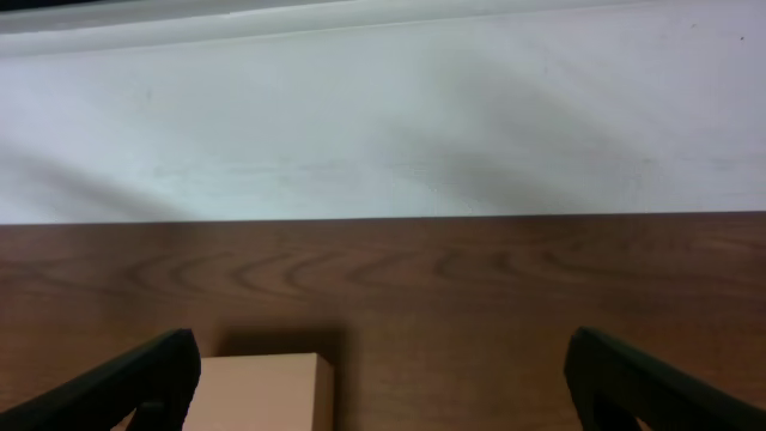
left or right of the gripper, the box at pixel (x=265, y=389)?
Left.

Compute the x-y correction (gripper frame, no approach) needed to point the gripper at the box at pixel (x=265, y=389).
133 millimeters left, 298 millimeters down.

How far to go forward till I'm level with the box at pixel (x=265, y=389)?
248 millimeters.

